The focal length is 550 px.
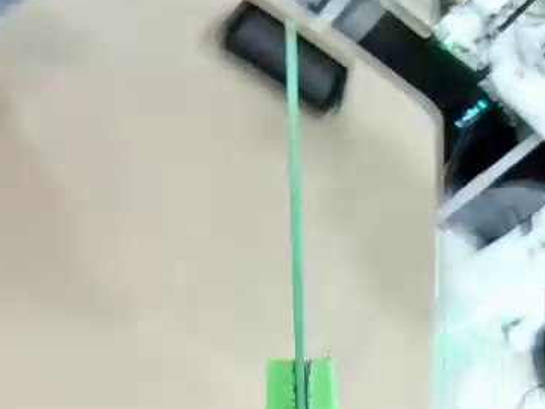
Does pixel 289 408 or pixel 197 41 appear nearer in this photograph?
pixel 289 408

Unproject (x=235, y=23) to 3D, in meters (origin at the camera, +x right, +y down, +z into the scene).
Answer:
(-0.050, -0.237, 0.692)

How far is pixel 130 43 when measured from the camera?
23.61 inches

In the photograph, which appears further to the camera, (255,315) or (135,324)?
(255,315)

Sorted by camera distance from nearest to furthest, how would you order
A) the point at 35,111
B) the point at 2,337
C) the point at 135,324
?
the point at 2,337
the point at 135,324
the point at 35,111

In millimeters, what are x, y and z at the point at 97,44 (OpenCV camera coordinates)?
(-193, -177, 568)

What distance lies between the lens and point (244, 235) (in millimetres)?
519

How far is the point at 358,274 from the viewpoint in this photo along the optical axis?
573mm

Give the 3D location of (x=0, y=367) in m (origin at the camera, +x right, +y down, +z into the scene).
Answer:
(-0.182, 0.104, 0.323)

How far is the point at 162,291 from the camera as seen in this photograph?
1.418ft

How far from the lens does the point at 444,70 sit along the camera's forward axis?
1913 millimetres

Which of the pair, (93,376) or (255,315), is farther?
(255,315)

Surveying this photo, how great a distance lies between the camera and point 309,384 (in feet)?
0.43

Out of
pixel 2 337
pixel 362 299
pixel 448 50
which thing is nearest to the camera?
pixel 2 337

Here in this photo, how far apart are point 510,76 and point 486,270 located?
128.3 cm

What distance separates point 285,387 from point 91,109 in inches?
17.21

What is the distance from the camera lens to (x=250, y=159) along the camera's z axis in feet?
1.93

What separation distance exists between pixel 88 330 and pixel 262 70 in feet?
1.41

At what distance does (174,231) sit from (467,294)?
0.60 m

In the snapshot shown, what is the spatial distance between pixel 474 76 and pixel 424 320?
1.48 metres

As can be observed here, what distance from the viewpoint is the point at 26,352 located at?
13.37 inches

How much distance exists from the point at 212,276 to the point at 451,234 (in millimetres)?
649

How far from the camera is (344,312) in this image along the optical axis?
1.739 ft
